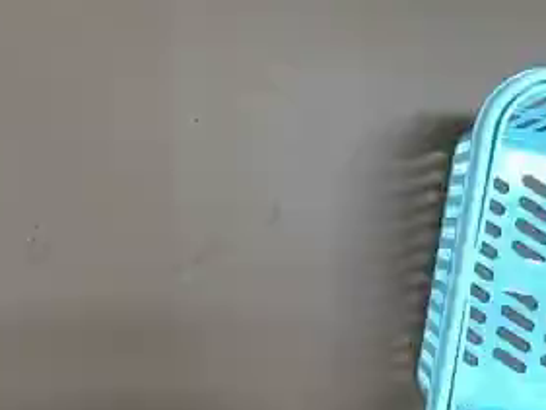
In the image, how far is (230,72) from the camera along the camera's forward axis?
0.620m

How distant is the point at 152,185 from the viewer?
0.615 meters

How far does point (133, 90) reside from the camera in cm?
61.7

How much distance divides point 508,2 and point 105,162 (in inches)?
13.88

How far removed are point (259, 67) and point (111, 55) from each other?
11.9 centimetres

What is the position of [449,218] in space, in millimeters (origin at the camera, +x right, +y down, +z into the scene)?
(135, 11, 576)

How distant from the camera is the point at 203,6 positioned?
0.620 meters

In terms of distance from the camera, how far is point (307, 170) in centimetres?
62.0

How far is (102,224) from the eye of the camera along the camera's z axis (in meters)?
0.613

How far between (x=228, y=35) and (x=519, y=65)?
23.9 cm

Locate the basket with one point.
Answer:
(484, 284)

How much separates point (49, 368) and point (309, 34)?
346 millimetres

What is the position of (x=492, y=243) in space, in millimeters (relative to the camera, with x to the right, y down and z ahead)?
(180, 33, 618)

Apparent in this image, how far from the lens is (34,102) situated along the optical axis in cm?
61.4

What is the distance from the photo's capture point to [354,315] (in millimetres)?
618
